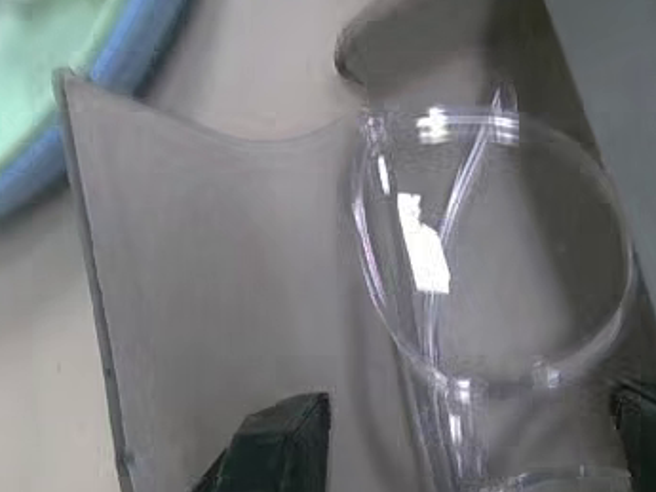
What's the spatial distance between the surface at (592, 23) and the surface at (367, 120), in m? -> It's about 0.051 m.
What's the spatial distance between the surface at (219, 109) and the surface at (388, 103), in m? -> It's about 0.043 m.
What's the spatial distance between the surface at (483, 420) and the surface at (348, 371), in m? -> It's about 0.027 m.
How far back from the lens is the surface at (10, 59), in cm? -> Estimated at 20.5 cm.
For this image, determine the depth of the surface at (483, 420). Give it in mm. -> I'd estimate 130 mm.
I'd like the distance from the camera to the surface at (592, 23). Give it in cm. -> 11.0 cm, roughly.
